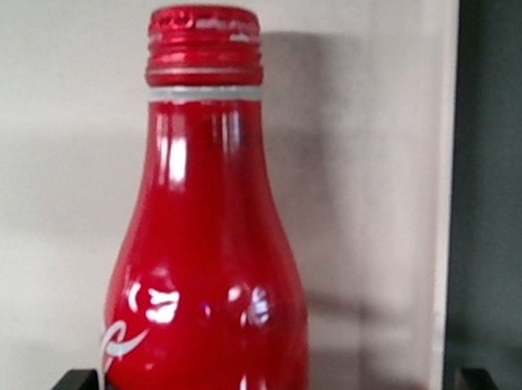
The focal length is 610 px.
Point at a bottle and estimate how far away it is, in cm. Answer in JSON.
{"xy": [206, 361], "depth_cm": 13.0}
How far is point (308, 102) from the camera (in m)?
0.178
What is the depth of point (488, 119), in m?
0.169
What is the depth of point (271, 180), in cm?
18.2
